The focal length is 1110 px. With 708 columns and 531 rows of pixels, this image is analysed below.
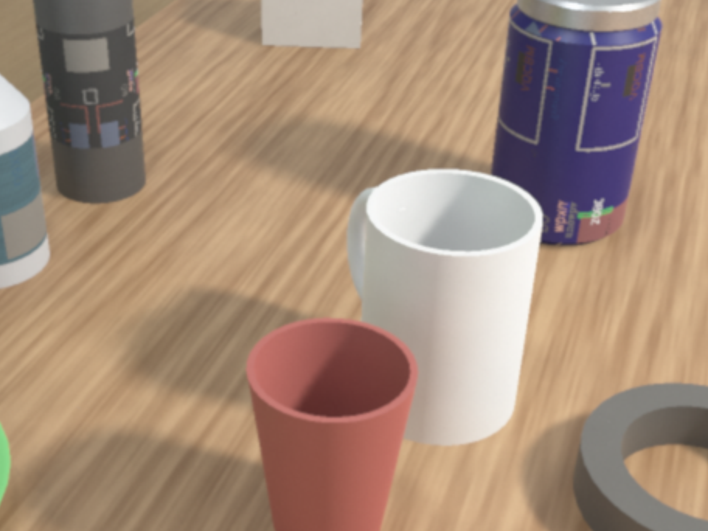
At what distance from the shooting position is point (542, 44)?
2.061ft

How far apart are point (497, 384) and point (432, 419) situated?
35 mm

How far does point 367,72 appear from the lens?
918 millimetres

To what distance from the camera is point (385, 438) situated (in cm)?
43.0

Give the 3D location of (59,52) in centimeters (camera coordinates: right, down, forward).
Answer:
(-17.7, -12.9, 66.4)

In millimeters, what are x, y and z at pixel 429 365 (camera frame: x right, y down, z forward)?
(34, 46, 507)

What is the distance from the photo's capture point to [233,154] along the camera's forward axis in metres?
0.784

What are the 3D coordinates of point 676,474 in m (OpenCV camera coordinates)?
(0.149, 0.097, 0.522)

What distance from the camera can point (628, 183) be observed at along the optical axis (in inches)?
26.99

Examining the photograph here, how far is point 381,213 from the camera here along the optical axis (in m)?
0.529

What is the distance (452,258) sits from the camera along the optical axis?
18.73 inches

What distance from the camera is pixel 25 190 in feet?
2.021

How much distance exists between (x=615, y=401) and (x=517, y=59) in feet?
0.721

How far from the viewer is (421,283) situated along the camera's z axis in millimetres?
486
